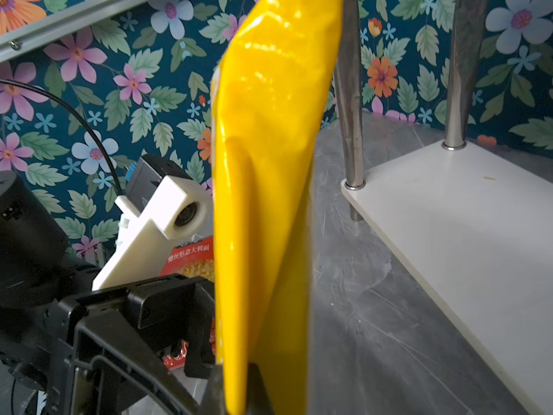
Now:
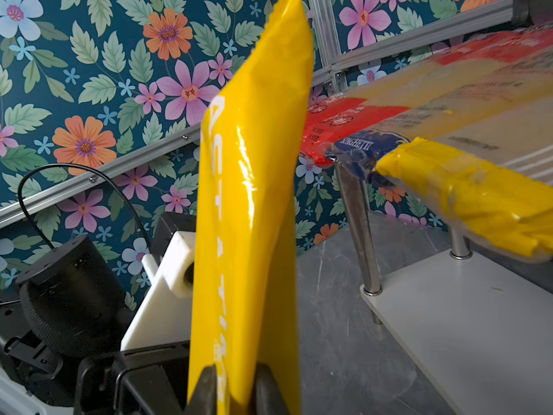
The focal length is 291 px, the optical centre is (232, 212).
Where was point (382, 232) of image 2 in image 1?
[367, 130]
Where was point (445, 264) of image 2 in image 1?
[437, 155]
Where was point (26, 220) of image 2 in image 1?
out of view
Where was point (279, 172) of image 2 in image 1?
moved
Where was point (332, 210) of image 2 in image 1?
hidden
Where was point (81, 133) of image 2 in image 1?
out of view
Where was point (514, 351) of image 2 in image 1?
[502, 238]
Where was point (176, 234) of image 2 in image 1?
moved
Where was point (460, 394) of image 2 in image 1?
[441, 281]
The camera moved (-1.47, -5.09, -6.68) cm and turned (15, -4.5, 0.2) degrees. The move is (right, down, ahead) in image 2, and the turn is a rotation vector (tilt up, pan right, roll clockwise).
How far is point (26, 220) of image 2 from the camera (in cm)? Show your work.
Same point in image 1: out of view, so can't triangulate
Depth: about 58.9 cm
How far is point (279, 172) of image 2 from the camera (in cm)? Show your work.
Same point in image 1: it moved, so can't triangulate
Depth: about 7.8 cm
